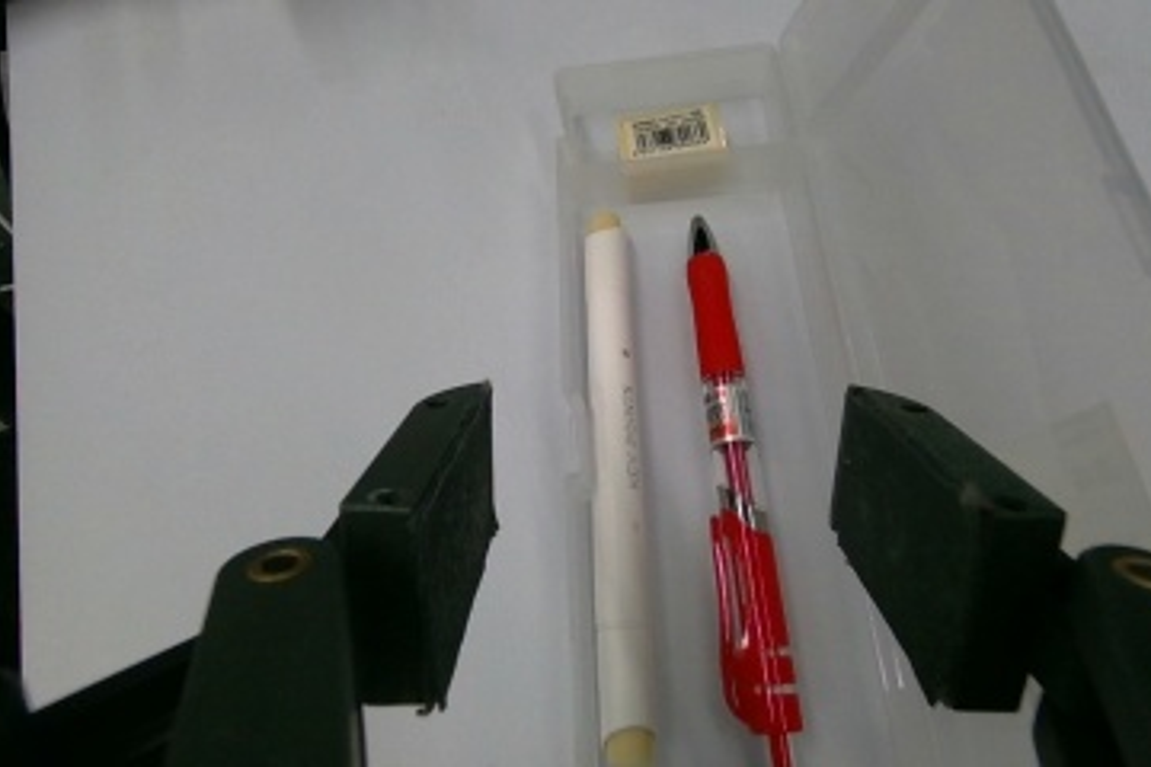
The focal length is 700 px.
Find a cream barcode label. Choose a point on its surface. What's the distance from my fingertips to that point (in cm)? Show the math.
Where the fingertips would meet: pixel (651, 423), depth ~ 11.2 cm
Cream barcode label: pixel (657, 135), depth ~ 21.8 cm
Ahead = object depth - fingertip depth = 21.8 - 11.2 = 10.6 cm
Right of the fingertips ~ 1.0 cm
Down from the fingertips ~ -8.4 cm
Straight-line distance = sqrt(ahead**2 + right**2 + down**2) = sqrt(10.6**2 + 1.0**2 + (-8.4)**2) = 13.6 cm
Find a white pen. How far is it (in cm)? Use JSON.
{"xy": [615, 401], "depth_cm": 18.9}
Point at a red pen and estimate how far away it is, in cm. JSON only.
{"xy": [756, 663], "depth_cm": 15.5}
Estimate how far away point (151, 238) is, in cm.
24.3
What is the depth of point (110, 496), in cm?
20.2
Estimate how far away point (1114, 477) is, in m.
0.111
